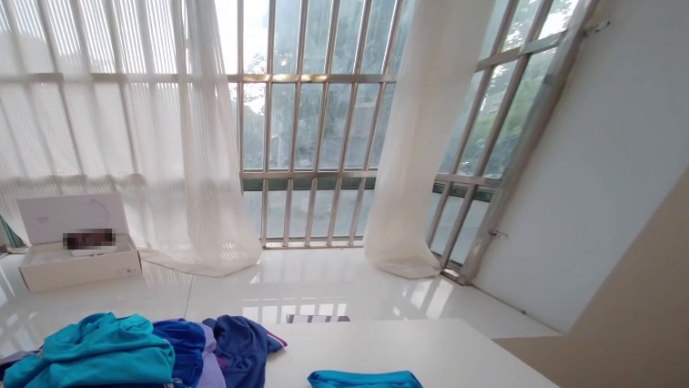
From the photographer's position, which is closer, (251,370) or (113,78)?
(251,370)

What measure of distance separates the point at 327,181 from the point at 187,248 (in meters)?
0.674

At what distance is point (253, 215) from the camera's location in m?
1.172

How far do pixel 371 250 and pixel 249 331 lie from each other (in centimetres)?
72.8

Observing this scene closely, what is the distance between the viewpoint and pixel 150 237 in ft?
3.191

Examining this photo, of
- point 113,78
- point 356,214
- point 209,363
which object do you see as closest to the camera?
point 209,363

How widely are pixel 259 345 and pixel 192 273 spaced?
60.1cm

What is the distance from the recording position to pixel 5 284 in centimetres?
79.0

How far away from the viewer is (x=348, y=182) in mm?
1299

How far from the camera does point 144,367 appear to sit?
24.0cm

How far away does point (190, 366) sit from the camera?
29.8 cm

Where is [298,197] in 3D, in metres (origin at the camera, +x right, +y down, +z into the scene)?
(-0.186, 0.012, 1.212)

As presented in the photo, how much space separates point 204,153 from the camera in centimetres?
95.8

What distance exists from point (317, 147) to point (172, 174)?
578 millimetres

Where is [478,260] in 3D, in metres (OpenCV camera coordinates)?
(0.405, 0.288, 1.073)

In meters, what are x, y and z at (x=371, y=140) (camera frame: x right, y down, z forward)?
(0.083, -0.257, 1.266)

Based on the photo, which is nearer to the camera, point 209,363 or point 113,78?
point 209,363

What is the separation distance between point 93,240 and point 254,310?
89.7 centimetres

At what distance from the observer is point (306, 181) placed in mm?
1216

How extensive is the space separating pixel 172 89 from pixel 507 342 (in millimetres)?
1399

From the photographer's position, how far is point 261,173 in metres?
1.122

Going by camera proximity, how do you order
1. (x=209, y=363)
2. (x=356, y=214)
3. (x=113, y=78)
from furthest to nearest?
(x=356, y=214) → (x=113, y=78) → (x=209, y=363)
